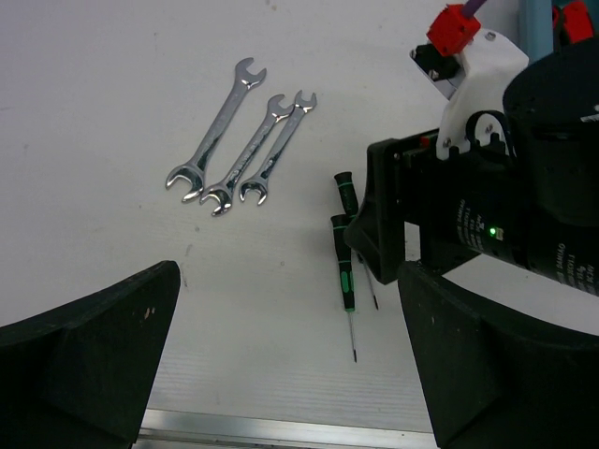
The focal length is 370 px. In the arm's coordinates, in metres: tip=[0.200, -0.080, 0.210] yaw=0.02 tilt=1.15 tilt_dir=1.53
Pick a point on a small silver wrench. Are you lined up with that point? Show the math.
Small silver wrench: pixel (256, 182)
Spot straight below the gripper: (267, 303)
Gap right in the image: about -0.014 m
Gap up in the image: about 0.123 m
Image right, in the arm's axes = (cos(yaw), sin(yaw)) = (cos(0.02), sin(0.02)) = (1.000, 0.020)
Image up, in the arm's axes = (-sin(yaw), cos(yaw)) = (-0.020, 1.000)
Move = gap right * image right + gap up * image up = -0.014 * (1.000, 0.020) + 0.123 * (-0.020, 1.000) = (-0.016, 0.123) m
Target = tip + move = (0.200, -0.080) + (-0.016, 0.123) = (0.184, 0.043) m
Length of the move = sqrt((-0.016)^2 + 0.123^2) = 0.124 m
Lined up (within 0.02 m)? 0.124 >= 0.02, so no
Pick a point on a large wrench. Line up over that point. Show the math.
Large wrench: pixel (221, 191)
Spot straight below the gripper: (267, 303)
Gap right in the image: about -0.050 m
Gap up in the image: about 0.112 m
Image right, in the arm's axes = (cos(yaw), sin(yaw)) = (cos(0.02), sin(0.02)) = (1.000, 0.020)
Image up, in the arm's axes = (-sin(yaw), cos(yaw)) = (-0.020, 1.000)
Move = gap right * image right + gap up * image up = -0.050 * (1.000, 0.020) + 0.112 * (-0.020, 1.000) = (-0.052, 0.111) m
Target = tip + move = (0.200, -0.080) + (-0.052, 0.111) = (0.148, 0.031) m
Length of the move = sqrt((-0.052)^2 + 0.111^2) = 0.123 m
Already lined up (within 0.02 m)? 0.123 >= 0.02, so no
